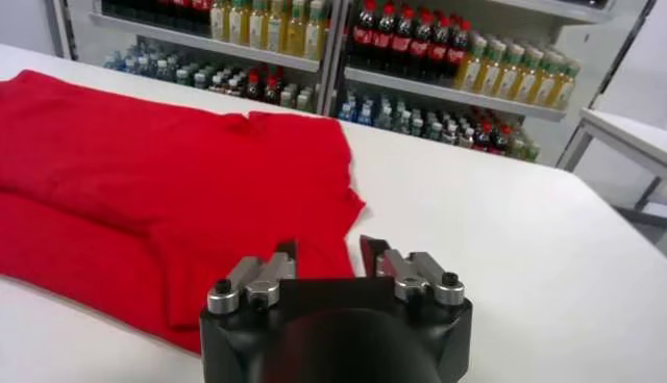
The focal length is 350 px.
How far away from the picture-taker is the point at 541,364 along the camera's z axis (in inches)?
9.85

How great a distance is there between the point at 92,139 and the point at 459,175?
1.548ft

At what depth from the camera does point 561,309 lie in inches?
11.93

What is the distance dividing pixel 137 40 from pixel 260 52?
29.59 inches

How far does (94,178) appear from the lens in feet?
1.094

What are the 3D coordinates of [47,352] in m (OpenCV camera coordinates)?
(-0.166, 0.090, 0.196)

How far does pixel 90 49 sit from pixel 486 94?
1606 millimetres

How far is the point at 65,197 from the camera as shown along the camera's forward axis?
301 mm

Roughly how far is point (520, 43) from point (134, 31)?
1507mm

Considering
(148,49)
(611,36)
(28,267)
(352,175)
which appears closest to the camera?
(28,267)

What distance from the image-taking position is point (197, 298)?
240 millimetres

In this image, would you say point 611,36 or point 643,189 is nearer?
point 611,36

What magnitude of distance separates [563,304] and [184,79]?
1497 mm

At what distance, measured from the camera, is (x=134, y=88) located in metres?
0.551

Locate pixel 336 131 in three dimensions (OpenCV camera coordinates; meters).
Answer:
(-0.002, -0.100, 0.542)

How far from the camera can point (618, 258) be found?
0.392 meters

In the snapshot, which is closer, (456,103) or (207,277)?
(207,277)

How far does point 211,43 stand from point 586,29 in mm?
1451

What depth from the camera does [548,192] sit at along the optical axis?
0.509 m

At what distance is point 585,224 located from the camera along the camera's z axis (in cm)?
44.8

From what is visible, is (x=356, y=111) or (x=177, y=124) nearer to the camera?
(x=177, y=124)

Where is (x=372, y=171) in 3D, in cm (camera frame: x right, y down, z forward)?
(4.7, -3.3, 46.3)

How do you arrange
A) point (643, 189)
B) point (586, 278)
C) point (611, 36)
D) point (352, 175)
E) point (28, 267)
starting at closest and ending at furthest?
point (28, 267)
point (586, 278)
point (352, 175)
point (611, 36)
point (643, 189)
